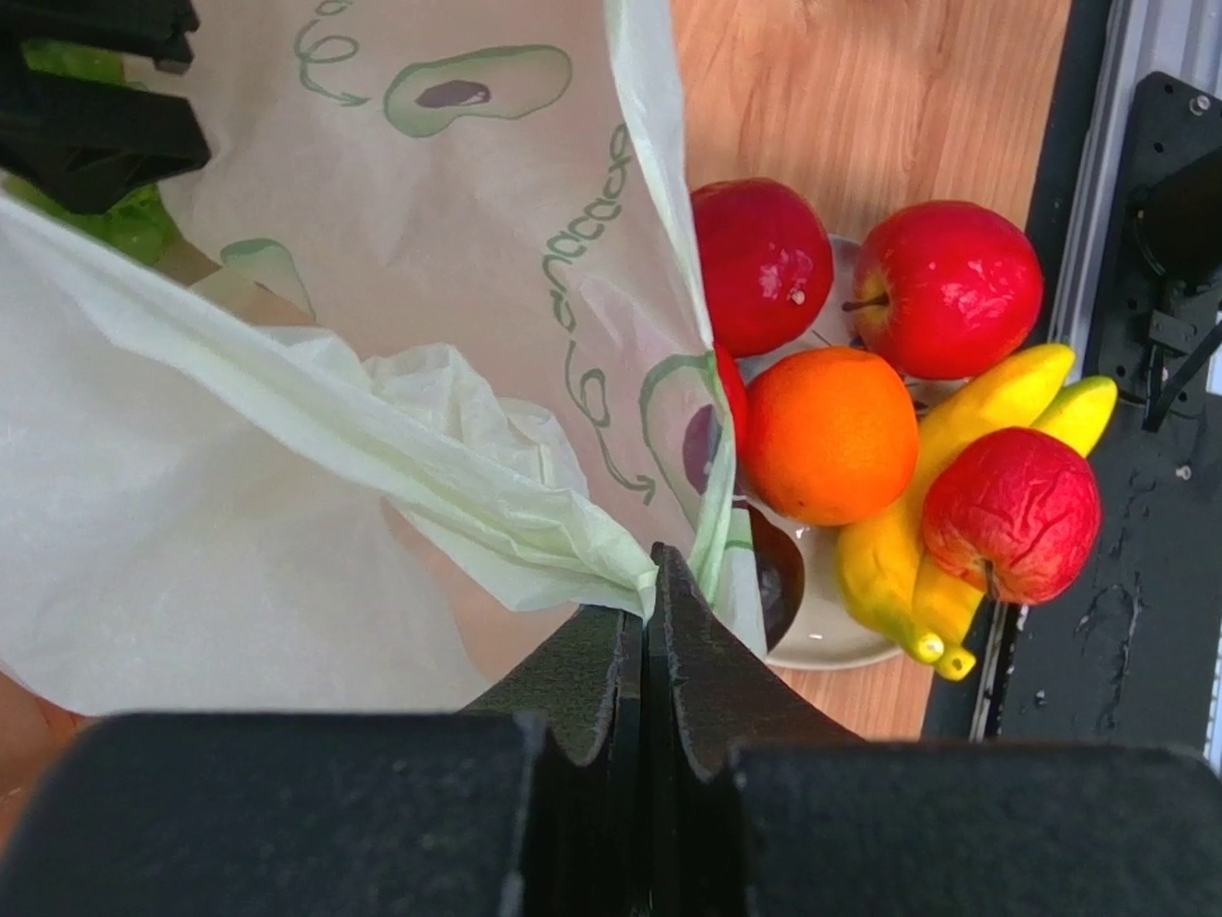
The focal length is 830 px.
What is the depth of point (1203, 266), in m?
0.43
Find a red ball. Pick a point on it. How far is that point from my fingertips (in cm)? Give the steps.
Where the fingertips would meet: pixel (647, 572), depth ≈ 14.9 cm
Red ball: pixel (761, 237), depth ≈ 32.6 cm
Ahead = object depth - fingertip depth = 32.6 - 14.9 = 17.7 cm
Right of the fingertips ≈ 4.4 cm
Down from the fingertips ≈ -10.9 cm
Total distance = √(ahead² + right² + down²) = √(17.7² + 4.4² + (-10.9)²) = 21.2 cm
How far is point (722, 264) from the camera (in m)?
0.33
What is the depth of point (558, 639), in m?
0.10
